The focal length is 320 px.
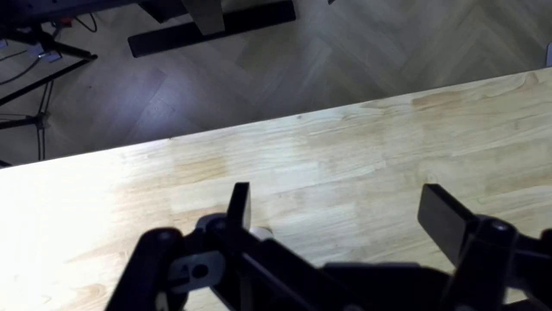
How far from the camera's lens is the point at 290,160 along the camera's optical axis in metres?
0.59

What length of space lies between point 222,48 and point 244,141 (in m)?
0.77

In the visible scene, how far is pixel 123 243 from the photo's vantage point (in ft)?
1.90

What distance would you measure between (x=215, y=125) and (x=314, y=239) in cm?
77.4

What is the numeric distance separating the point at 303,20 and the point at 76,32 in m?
0.83

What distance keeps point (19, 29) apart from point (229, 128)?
0.32 meters

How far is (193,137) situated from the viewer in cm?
55.6

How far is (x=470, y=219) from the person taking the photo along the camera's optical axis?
0.12 m

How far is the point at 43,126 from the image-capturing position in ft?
3.88

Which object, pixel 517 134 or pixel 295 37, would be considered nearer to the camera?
pixel 517 134

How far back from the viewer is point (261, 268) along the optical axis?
0.09 meters

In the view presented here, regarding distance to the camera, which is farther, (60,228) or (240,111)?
(240,111)

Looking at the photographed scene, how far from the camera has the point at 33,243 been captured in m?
0.56

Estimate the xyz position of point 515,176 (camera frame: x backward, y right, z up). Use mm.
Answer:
(-658, 494, -41)

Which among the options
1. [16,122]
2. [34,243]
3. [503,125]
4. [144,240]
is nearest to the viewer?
[144,240]

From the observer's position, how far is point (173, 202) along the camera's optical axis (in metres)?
0.57

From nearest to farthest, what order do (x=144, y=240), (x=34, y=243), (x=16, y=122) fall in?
(x=144, y=240)
(x=34, y=243)
(x=16, y=122)

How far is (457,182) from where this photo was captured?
64.3cm

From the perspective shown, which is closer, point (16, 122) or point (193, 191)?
point (193, 191)

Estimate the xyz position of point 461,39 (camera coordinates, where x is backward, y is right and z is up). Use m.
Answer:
(-1.324, 0.769, 0.489)

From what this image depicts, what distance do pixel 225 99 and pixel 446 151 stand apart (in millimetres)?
855

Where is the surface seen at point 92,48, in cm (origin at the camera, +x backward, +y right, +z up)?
(-115.5, -67.6, 39.5)

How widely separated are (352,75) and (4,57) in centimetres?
130.4
